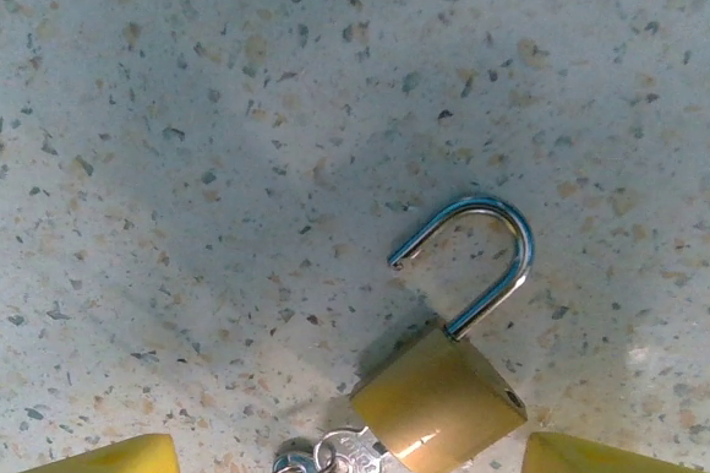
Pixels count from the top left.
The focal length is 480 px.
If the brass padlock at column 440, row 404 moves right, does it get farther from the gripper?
Yes
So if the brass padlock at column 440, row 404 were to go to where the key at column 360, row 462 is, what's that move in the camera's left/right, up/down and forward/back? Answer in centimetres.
left: 1.4; down: 1.9; forward: 2.1
